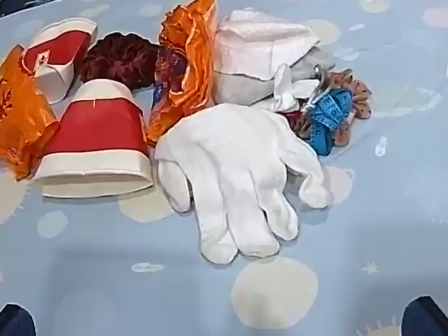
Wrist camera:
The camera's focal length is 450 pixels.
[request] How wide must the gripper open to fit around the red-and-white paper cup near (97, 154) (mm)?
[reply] 73 mm
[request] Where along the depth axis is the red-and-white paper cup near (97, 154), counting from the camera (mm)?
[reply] 315 mm
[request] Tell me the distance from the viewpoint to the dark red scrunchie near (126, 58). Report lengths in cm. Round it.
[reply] 42 cm
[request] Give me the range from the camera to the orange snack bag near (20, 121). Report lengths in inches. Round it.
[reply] 13 in
